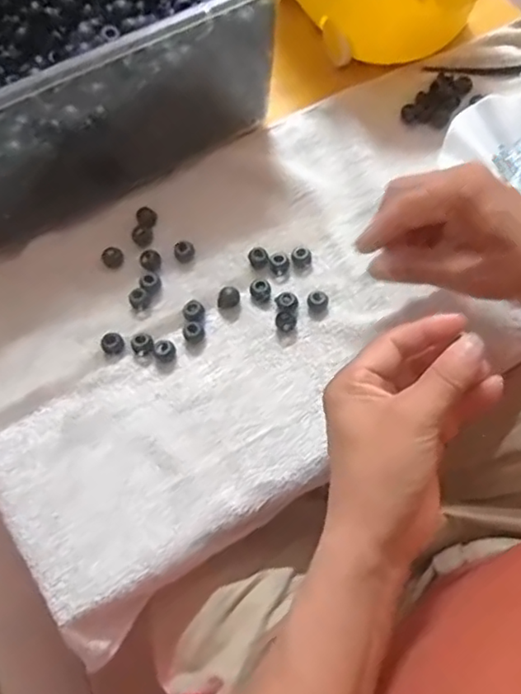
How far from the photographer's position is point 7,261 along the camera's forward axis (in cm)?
46.7

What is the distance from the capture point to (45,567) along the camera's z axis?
0.381 metres

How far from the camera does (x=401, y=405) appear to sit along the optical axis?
0.293 metres

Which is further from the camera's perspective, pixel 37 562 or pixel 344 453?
pixel 37 562

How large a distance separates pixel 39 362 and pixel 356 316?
230 millimetres

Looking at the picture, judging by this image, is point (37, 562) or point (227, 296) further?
point (227, 296)

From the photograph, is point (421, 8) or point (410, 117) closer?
point (421, 8)

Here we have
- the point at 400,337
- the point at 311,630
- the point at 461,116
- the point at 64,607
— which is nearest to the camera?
the point at 311,630

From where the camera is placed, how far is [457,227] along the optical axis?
33.0 centimetres

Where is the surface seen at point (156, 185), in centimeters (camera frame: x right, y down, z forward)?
(-8.0, -12.7, 48.3)

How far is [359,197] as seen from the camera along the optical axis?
0.474 metres

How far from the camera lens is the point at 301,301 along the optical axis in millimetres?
443

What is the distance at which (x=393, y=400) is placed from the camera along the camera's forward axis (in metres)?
0.299

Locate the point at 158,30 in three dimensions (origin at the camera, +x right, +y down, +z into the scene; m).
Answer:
(-0.060, -0.194, 0.376)

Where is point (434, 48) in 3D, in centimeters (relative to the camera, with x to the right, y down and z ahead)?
(14.6, -24.9, 48.4)

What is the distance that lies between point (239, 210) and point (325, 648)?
32.8cm

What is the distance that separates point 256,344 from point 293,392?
1.83 inches

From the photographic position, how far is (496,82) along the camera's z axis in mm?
518

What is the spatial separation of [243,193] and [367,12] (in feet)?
0.576

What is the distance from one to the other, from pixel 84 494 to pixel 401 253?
0.255m

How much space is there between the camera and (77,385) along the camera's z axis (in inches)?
16.98

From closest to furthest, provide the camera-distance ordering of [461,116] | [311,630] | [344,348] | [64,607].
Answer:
[311,630] < [64,607] < [344,348] < [461,116]

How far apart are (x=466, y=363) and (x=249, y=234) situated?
22.6cm
